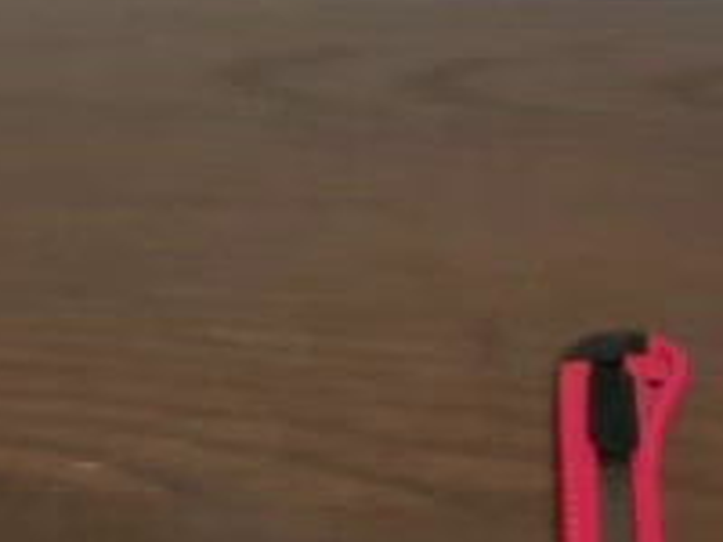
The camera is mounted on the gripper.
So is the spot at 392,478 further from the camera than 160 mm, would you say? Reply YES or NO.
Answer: YES.
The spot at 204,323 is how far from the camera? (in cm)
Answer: 38.6 cm.
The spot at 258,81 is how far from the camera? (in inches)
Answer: 20.6 in.
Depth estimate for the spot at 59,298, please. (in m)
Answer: 0.393 m.
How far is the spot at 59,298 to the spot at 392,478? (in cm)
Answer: 13.2 cm.
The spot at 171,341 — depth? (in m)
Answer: 0.379 m.
